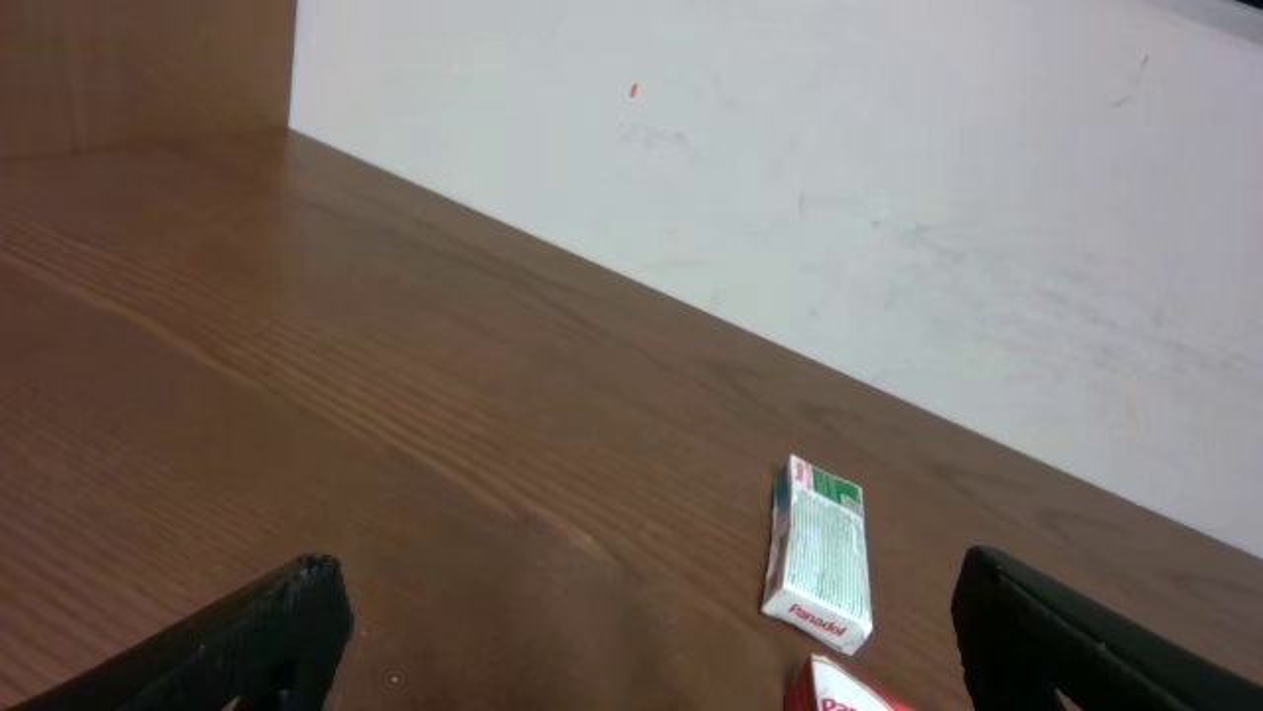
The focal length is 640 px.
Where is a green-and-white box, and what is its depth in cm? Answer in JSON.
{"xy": [817, 599], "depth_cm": 31.1}
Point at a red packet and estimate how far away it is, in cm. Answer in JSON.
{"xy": [831, 682], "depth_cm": 26.7}
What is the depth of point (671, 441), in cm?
43.3
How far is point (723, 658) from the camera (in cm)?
29.9
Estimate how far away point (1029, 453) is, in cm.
60.0
